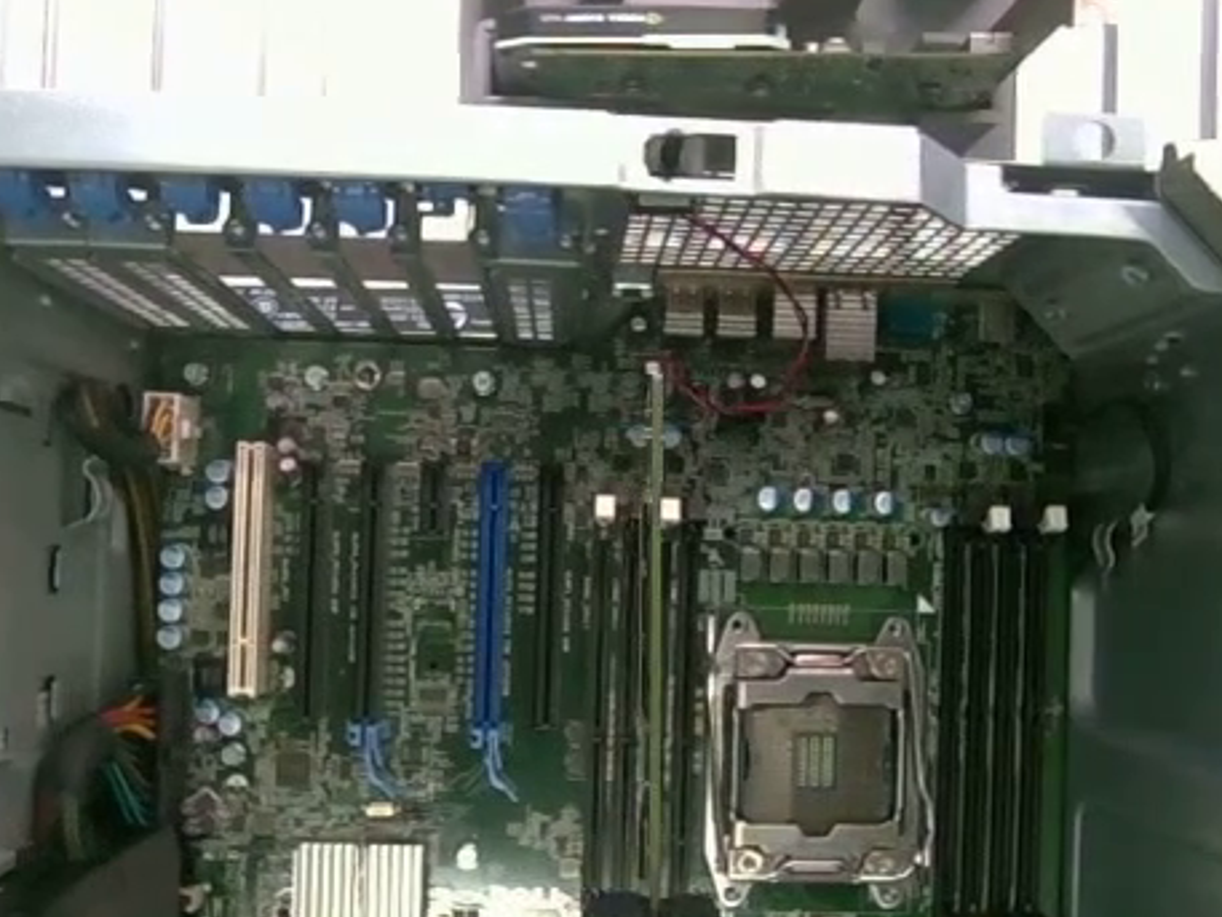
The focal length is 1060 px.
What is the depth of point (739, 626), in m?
0.372
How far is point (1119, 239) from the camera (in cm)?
24.5
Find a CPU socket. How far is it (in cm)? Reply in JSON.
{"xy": [814, 752], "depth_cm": 37.0}
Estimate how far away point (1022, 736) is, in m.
0.374
